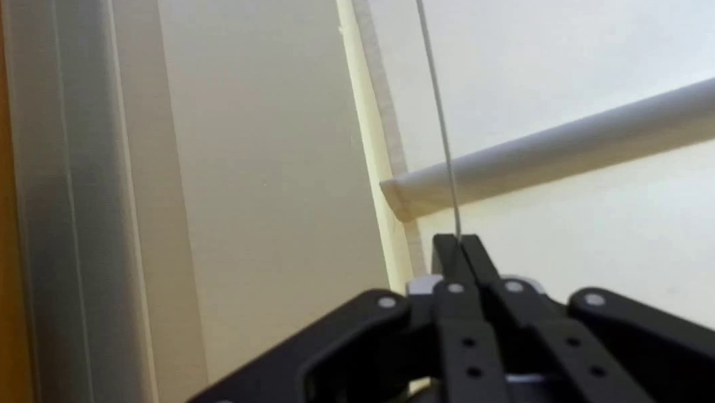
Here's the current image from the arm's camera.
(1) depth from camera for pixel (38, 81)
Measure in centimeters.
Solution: 48.4
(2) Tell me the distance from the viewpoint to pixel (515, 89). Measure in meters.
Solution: 0.224
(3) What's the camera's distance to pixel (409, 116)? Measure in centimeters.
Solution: 25.3
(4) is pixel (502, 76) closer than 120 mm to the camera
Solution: No.
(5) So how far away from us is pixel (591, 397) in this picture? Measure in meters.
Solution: 0.080
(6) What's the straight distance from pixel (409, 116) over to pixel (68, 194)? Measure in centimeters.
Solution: 33.9
